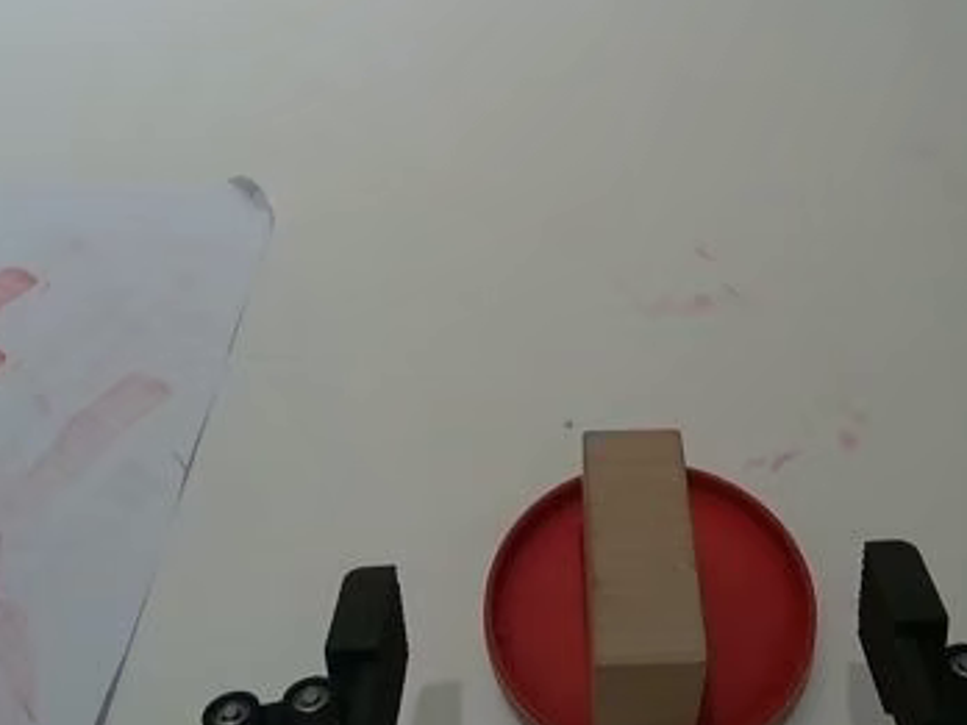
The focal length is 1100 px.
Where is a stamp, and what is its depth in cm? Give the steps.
Position in the image: (646, 579)
Opposite edges: (588, 587), (699, 583)
Span in the image = √((699 − 588)² + (587 − 583)²) = 111 px
Physical span ≈ 1.9 cm
Distance from the camera = focal length × physical span ÷ span in the image = 1100 × 1.9 ÷ 111 = 18.8 cm
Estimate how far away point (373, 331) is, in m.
0.275
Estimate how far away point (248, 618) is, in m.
0.223
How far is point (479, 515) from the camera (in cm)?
23.8
